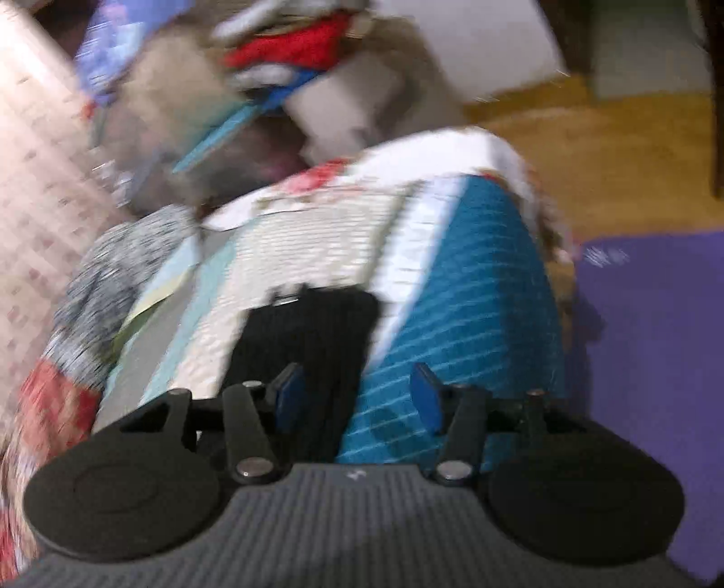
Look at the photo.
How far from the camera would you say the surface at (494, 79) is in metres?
1.04
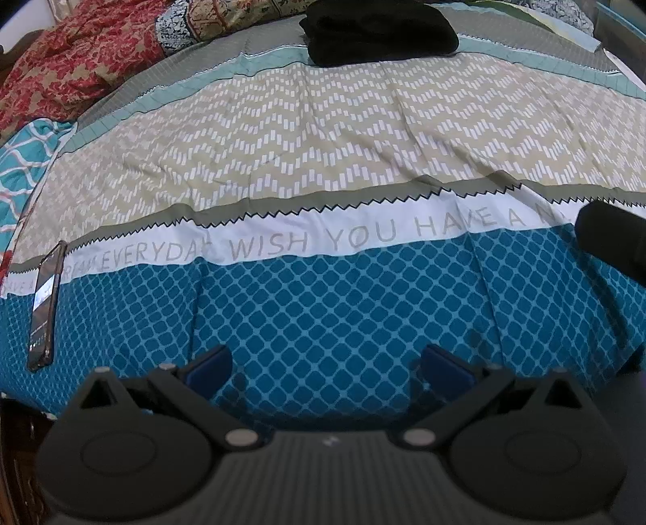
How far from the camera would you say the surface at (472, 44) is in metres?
0.34
